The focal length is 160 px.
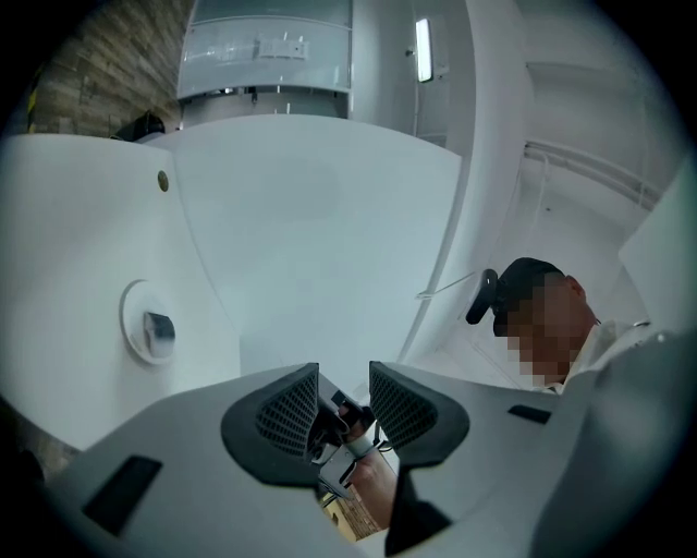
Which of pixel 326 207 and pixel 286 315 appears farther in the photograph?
pixel 286 315

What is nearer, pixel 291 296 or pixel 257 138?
pixel 257 138

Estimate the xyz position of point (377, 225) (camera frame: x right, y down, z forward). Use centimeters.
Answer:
(12.1, -24.2, 70.3)

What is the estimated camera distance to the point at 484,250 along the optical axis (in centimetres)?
130.8

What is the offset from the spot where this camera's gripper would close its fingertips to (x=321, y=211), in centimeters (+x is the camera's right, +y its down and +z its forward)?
(-11.0, -29.9, 45.7)

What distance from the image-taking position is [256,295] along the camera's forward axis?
1.999 ft

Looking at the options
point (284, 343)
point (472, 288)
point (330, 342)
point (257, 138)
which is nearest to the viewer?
point (257, 138)

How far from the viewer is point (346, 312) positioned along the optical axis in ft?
2.940

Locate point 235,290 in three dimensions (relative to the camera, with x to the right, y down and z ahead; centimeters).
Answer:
(-43.6, 4.1, 55.7)

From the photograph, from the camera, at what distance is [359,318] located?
982 mm

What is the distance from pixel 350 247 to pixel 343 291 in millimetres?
225

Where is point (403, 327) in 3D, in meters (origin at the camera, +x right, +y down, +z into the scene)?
(0.452, 0.404, 1.327)

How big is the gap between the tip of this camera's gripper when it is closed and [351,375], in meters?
1.491

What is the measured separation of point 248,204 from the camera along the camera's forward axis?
0.445 meters

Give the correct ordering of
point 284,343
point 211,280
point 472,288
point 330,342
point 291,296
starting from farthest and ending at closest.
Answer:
point 472,288 → point 330,342 → point 284,343 → point 291,296 → point 211,280

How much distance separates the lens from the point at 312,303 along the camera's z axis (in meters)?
0.756

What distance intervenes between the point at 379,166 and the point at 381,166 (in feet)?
0.037

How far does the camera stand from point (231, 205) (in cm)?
42.1

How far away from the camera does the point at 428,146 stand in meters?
0.598

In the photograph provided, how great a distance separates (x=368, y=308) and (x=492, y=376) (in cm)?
216.6

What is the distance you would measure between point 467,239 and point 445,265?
284mm

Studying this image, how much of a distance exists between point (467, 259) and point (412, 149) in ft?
3.420

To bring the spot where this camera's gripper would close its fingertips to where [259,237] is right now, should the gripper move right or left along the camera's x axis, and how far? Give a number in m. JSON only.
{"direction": "left", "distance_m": 0.315}

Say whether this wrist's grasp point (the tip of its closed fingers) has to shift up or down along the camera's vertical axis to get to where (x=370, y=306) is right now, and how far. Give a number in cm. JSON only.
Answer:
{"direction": "down", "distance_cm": 10.9}

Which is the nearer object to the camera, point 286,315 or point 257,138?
point 257,138

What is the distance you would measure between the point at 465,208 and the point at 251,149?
1.119 m

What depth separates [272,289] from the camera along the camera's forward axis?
0.629 metres
